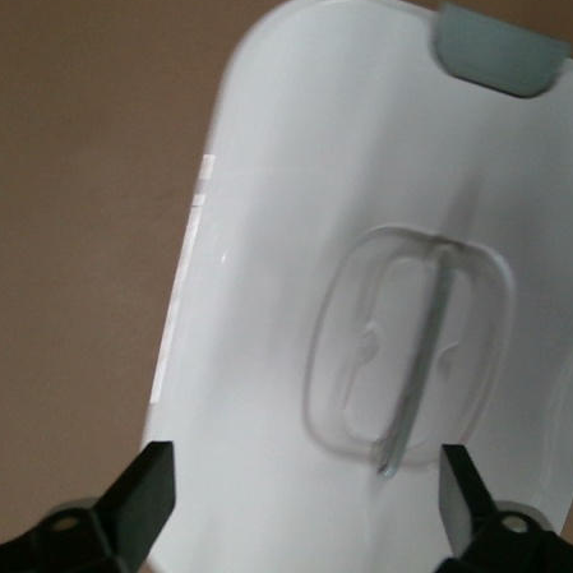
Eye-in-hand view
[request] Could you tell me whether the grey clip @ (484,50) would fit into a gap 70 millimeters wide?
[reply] Yep.
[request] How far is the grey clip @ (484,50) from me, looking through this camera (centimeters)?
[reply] 24.9 centimeters.
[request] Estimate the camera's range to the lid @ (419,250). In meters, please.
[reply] 0.263 meters.
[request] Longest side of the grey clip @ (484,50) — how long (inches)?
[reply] 2.6 inches.
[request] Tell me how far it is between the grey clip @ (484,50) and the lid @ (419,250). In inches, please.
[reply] 4.2 inches.
